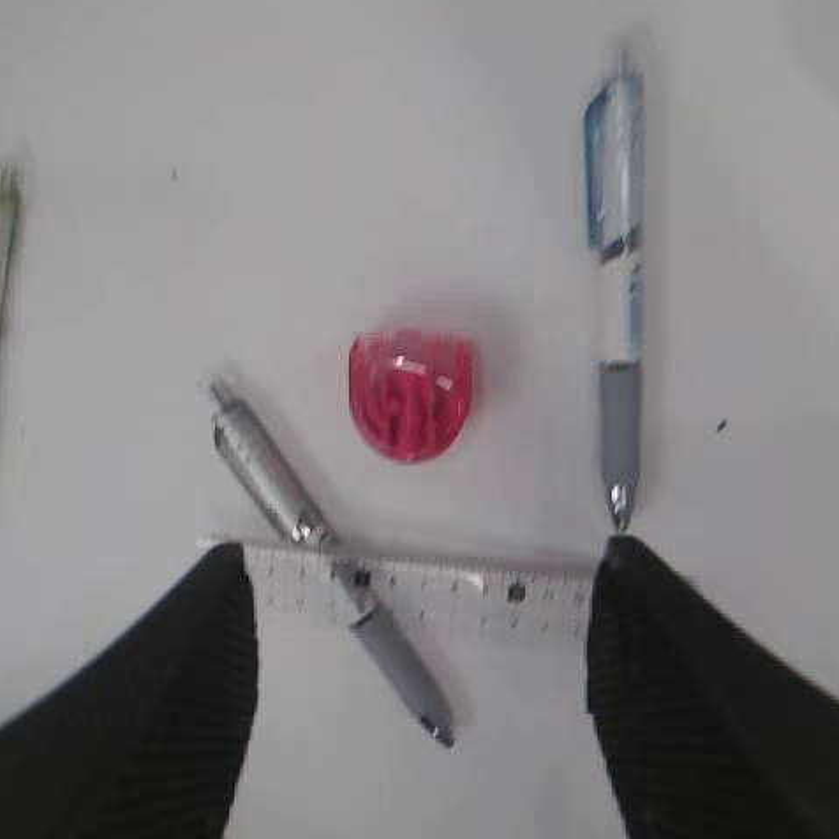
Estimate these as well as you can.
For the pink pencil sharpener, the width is 3.7 cm.
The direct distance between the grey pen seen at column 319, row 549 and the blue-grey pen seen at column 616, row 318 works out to 12.1 cm.
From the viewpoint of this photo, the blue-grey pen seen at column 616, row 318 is 25.2 cm away.
